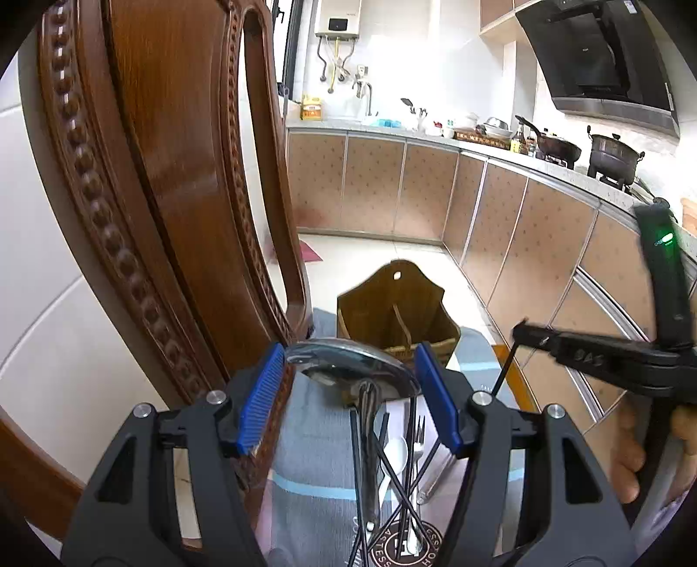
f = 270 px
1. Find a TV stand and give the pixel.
no TV stand in view
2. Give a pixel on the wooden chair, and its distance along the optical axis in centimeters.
(x=166, y=175), 11.9 cm
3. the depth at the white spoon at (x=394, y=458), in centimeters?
27.8 cm
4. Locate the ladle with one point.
(x=349, y=362)
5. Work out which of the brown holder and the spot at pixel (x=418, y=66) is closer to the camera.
the brown holder
